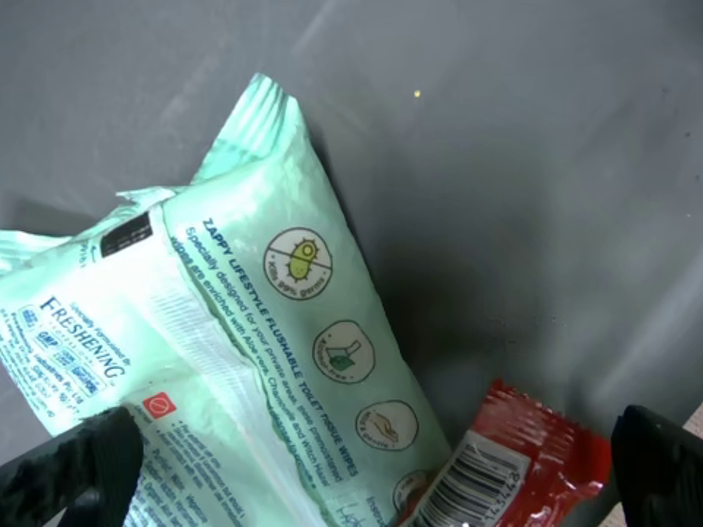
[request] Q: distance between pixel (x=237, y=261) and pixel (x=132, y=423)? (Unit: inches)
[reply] 1.5 inches
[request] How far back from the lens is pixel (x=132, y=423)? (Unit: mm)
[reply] 96 millimetres
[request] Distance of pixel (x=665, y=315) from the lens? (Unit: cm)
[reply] 12.5 centimetres
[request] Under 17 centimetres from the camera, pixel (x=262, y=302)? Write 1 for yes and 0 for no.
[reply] 1
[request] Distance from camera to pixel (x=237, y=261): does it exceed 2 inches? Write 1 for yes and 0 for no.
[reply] 1
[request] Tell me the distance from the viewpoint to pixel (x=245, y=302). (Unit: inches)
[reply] 3.7 inches
